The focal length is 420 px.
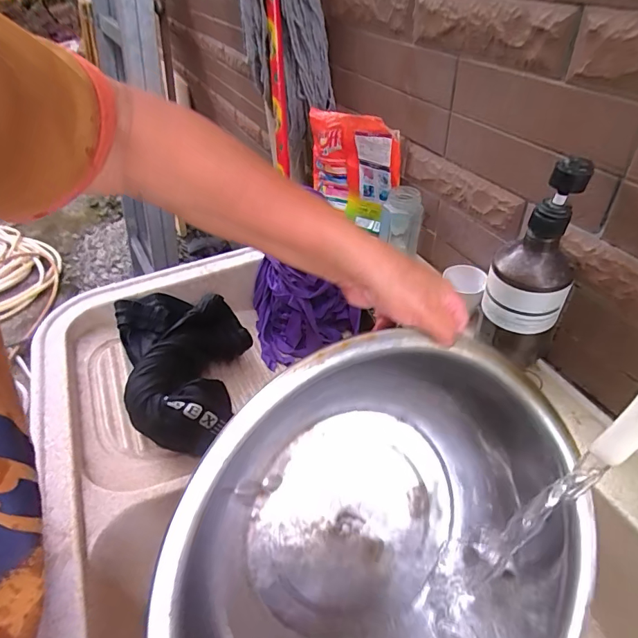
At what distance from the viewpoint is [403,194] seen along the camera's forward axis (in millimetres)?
660

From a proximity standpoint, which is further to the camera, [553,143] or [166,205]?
[553,143]

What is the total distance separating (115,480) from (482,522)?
42.3cm

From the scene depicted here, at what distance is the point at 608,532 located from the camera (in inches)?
16.78

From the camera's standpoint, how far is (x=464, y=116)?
0.530 m

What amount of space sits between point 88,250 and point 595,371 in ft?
7.086

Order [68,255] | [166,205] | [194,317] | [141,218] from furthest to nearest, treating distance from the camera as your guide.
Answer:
[68,255], [141,218], [194,317], [166,205]

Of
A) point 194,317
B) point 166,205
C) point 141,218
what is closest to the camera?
point 166,205

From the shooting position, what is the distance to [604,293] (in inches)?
17.39

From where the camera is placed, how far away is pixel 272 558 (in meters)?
0.426

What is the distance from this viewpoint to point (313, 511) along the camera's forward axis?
45.4 centimetres

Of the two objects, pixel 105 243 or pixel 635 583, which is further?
pixel 105 243

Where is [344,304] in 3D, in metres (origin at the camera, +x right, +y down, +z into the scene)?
(0.042, -0.025, 0.711)

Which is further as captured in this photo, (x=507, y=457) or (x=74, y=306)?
(x=74, y=306)

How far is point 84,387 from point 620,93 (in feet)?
2.202

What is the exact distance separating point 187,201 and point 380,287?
0.534 feet

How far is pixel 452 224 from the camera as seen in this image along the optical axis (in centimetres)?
62.4

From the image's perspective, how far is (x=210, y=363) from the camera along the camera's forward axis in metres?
0.630

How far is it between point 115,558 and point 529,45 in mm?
661

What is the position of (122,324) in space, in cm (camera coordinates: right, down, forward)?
(-28.3, 0.8, 60.9)

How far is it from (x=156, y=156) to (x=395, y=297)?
204 millimetres

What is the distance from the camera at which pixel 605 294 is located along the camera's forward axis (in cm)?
44.1

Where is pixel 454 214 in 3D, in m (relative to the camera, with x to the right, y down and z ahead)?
(0.196, -0.152, 0.612)
